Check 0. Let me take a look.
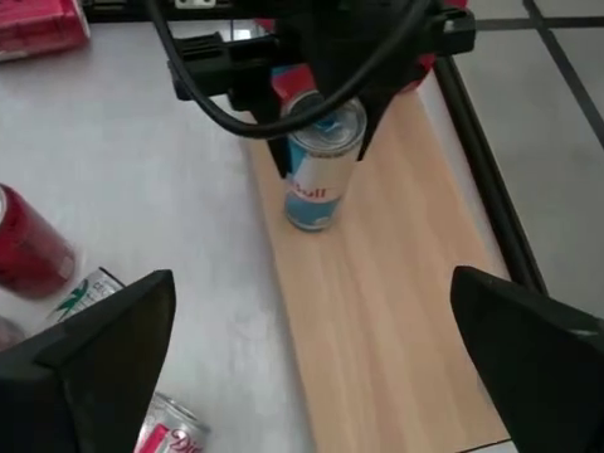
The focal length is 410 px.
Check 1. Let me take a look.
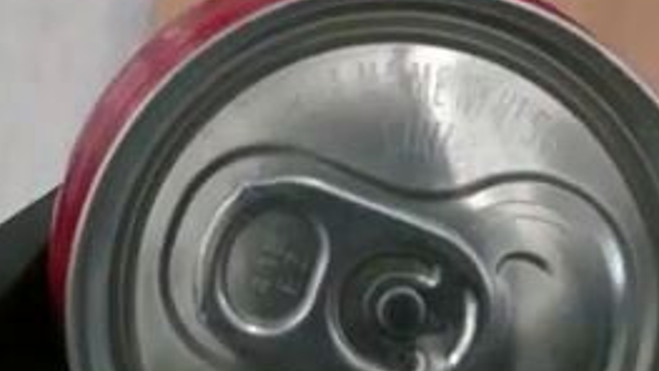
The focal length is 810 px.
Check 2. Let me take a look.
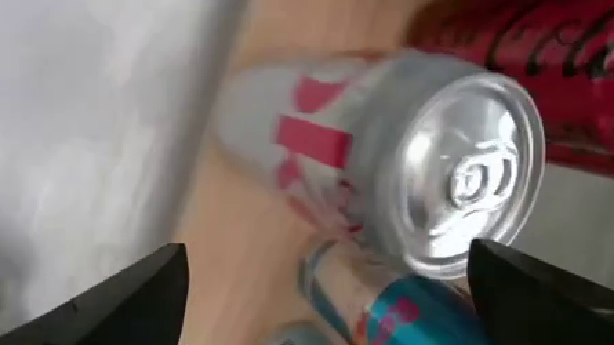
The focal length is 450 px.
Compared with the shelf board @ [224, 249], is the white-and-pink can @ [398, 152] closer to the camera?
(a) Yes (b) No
a
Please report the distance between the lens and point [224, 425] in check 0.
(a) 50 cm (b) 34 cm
b
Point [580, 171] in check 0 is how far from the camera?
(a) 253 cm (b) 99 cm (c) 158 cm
c
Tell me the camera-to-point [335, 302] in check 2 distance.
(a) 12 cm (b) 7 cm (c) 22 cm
c
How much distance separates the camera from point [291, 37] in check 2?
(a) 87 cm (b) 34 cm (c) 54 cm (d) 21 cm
d
